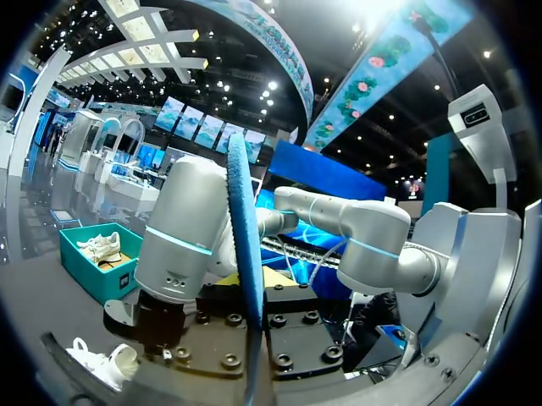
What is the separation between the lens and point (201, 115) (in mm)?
6227

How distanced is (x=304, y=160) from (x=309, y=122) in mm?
3269

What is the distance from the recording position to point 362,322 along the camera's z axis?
1.055 m

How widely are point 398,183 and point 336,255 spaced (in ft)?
21.653

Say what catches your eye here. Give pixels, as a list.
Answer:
- insole [243,255]

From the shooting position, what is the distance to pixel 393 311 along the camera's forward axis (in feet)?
2.697

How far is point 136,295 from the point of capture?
1.524 feet

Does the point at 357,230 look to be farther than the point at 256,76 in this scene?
No

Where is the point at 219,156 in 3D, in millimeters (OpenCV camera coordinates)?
(-1712, -1729, 6504)

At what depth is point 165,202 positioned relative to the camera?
7.59 inches

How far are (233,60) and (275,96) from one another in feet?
5.791

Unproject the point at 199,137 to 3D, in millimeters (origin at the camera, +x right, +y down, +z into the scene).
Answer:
(-2546, -2531, 6331)

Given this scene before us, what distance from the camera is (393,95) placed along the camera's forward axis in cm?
300.3

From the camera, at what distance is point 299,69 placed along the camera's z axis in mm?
3144

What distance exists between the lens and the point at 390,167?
5978mm

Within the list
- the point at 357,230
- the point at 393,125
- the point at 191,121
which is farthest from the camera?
the point at 191,121

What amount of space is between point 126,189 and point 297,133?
5704 mm
